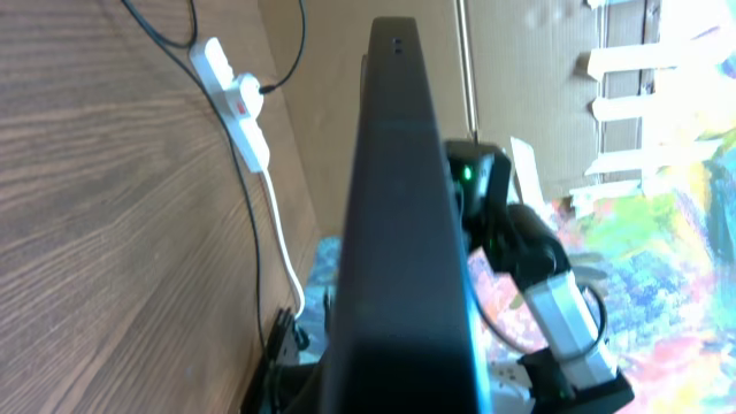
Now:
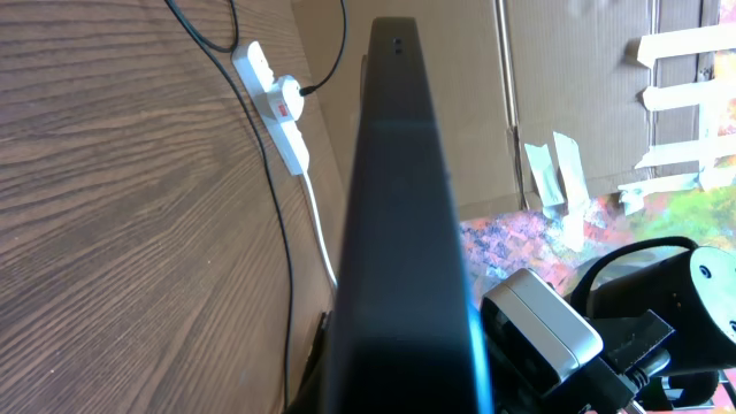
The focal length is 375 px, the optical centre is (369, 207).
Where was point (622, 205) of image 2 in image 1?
[573, 208]
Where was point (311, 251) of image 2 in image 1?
[269, 247]
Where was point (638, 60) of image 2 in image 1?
[588, 72]
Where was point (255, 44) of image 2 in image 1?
[214, 41]
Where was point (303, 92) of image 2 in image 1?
[262, 90]
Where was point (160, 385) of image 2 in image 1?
[97, 376]
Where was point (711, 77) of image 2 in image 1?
[652, 91]
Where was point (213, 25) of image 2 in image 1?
[169, 21]
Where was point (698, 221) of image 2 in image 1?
[641, 225]
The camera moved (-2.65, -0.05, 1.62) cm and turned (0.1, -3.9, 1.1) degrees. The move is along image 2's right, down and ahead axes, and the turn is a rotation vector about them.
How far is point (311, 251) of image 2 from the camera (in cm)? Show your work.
Same point in image 1: (269, 247)
Lens distortion: small
With the camera's turn undone = (269, 247) rotated by (-0.1, 3.9, -1.1) degrees = (297, 249)
Disparity in x = 297 - 311 = -14 px
Pixels from centre = 297 - 369 = -72 px
Depth = (focal length * move right - pixels from centre * move ahead) / disparity = (375 * (-2.65) - (-72) * 1.62) / (-14) = (-993.75 - (-116.64)) / (-14) = -877.11 / (-14) = 62.7 cm
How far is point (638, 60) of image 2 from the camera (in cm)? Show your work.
Same point in image 1: (588, 72)
Lens distortion: small
With the camera's turn undone = (588, 72) rotated by (-0.1, 3.9, -1.1) degrees = (621, 62)
Disparity in x = 621 - 638 = -17 px
Pixels from centre = 621 - 369 = 252 px
Depth = (focal length * move right - pixels from centre * move ahead) / disparity = (375 * (-2.65) - 252 * 1.62) / (-17) = (-993.75 - 408.24) / (-17) = -1401.99 / (-17) = 82.5 cm
